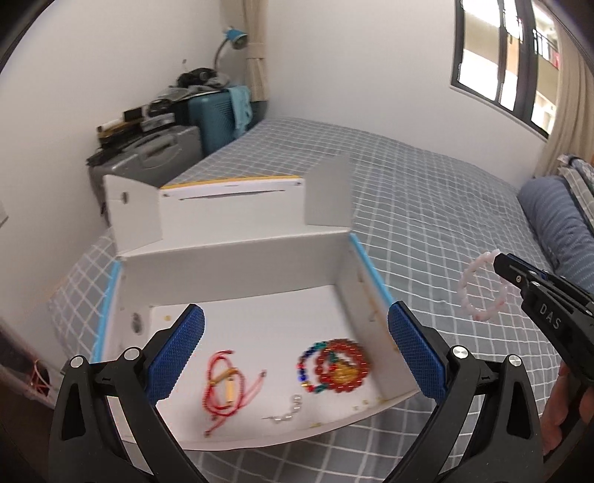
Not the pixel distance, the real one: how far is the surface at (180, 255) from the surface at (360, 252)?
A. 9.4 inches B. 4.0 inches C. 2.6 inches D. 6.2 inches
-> A
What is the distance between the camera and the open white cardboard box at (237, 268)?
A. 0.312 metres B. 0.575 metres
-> A
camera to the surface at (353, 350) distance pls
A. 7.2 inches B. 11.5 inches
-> B
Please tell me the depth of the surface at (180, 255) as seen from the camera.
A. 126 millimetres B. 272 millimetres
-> B
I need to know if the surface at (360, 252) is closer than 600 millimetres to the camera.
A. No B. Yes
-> B
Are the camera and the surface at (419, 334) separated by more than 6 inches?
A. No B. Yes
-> A
